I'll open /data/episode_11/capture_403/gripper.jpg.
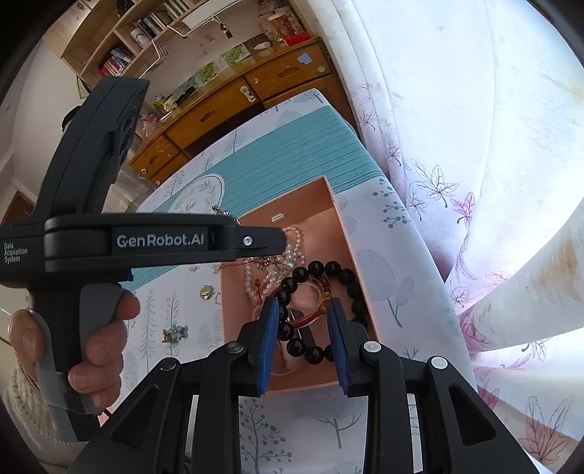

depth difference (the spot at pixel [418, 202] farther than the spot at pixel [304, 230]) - 16.9 centimeters
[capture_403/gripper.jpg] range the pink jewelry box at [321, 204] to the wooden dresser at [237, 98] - 88.2 centimeters
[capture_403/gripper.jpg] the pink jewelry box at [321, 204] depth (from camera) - 24.3 centimeters
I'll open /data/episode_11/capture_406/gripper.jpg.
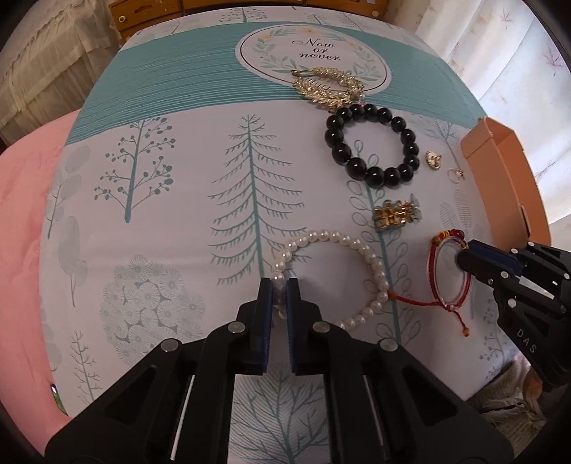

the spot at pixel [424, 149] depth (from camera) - 17.6 centimeters
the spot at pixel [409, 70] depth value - 22.7 centimeters
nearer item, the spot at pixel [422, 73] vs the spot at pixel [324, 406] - the spot at pixel [324, 406]
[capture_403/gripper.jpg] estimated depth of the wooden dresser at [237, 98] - 78.8 centimeters
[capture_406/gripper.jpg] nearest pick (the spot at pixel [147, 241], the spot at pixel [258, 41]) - the spot at pixel [147, 241]
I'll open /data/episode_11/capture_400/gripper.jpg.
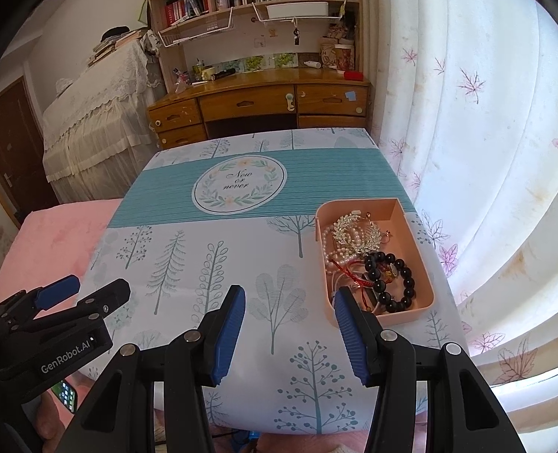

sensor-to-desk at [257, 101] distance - 99.0 centimeters
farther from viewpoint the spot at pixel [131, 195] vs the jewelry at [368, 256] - the spot at pixel [131, 195]
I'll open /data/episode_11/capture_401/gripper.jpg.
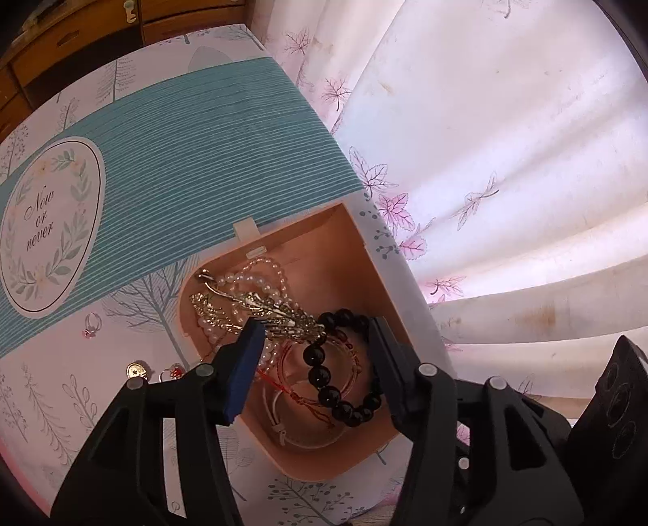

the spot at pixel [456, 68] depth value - 17.5 centimeters
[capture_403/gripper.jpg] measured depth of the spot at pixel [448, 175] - 29.0 centimeters
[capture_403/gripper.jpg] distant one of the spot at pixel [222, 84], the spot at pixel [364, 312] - the spot at pixel [222, 84]
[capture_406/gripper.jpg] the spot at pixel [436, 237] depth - 13.5 centimeters
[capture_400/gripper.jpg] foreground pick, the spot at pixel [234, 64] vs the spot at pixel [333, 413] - the spot at pixel [333, 413]
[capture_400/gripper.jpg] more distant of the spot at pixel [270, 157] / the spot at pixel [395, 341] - the spot at pixel [270, 157]
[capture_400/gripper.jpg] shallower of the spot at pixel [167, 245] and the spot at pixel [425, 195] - the spot at pixel [167, 245]
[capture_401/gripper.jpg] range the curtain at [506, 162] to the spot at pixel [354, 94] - 22.4 centimeters
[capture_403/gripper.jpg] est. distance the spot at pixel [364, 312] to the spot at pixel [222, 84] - 101.4 centimeters
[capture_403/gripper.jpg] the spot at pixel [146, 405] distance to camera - 4.5 centimeters
